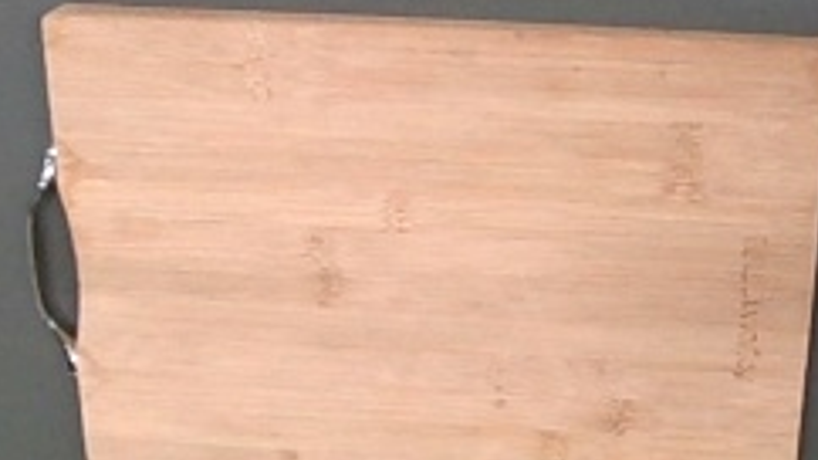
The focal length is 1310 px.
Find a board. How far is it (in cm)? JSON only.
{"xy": [437, 272], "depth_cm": 57.2}
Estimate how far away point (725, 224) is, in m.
0.557
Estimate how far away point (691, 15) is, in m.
0.544
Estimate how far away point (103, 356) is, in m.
0.598
